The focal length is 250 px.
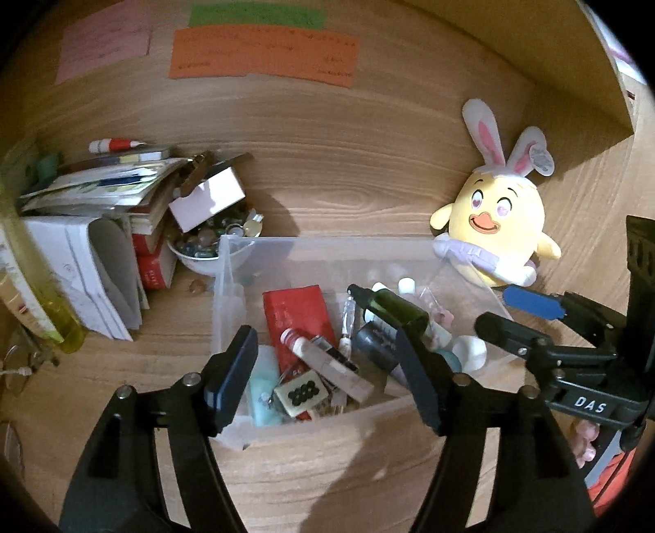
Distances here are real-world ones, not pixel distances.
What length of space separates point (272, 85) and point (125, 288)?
25.1 cm

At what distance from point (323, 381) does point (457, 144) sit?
0.37 meters

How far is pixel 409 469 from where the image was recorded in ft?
0.48

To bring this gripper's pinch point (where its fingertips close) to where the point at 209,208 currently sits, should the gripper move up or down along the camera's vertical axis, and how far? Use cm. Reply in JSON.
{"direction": "up", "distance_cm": 8.9}

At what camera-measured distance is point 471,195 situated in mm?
310

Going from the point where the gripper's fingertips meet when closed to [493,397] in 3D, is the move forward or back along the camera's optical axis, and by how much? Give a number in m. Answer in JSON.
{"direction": "back", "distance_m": 0.068}

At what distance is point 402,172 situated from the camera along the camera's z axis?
0.33m

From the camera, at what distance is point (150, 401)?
0.205 feet

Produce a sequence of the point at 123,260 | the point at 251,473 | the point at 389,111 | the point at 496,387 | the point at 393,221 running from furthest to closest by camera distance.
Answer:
1. the point at 393,221
2. the point at 389,111
3. the point at 496,387
4. the point at 123,260
5. the point at 251,473

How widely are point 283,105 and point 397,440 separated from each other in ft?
1.14

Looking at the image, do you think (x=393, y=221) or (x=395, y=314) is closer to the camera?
(x=395, y=314)

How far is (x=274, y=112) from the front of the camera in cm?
23.9

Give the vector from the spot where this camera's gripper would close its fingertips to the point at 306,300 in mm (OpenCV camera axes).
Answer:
(-19, -2, 100)

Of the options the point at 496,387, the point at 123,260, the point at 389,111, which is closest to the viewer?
the point at 123,260

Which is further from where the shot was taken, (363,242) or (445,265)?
(445,265)

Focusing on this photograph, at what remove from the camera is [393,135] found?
29.1 centimetres

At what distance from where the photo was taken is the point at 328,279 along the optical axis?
0.869ft

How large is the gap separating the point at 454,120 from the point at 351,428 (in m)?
0.40

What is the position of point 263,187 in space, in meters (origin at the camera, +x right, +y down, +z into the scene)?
(-0.080, -0.097, 0.297)

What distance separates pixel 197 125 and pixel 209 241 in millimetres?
136

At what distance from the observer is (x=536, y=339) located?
10.2 cm

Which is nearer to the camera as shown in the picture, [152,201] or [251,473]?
[251,473]

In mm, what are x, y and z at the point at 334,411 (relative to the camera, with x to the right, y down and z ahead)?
(5, 111, 169)

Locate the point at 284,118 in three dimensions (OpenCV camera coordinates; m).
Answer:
(-0.048, -0.165, 0.247)

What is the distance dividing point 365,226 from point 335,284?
0.14 meters

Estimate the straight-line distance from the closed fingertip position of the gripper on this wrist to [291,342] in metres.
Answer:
0.07

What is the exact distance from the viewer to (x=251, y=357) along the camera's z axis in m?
0.10
